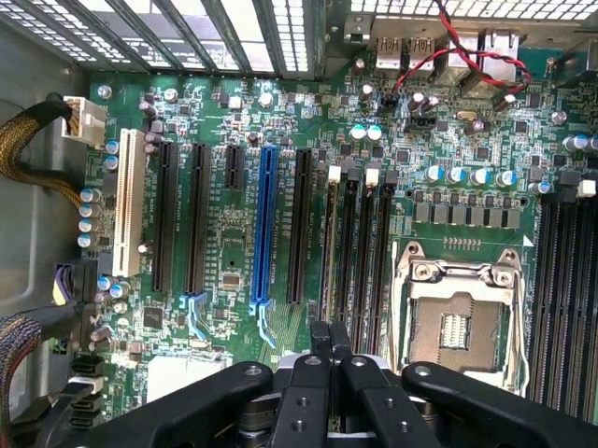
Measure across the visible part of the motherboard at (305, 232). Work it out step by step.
Physical span ≈ 27.0 cm
Endpoints: (80, 245), (540, 219)
Span in pixels = √((540 − 80)² + (245 − 219)²) = 461 px
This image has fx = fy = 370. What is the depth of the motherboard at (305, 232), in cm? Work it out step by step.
Distance = focal length × physical span ÷ span in pixels = 370 × 27.0 ÷ 461 = 21.7 cm
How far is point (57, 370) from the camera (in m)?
0.221
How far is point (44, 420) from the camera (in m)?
0.222
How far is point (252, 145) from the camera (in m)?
0.220
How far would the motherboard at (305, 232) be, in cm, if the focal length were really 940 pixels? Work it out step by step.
Distance = focal length × physical span ÷ span in pixels = 940 × 27.0 ÷ 461 = 55.1 cm
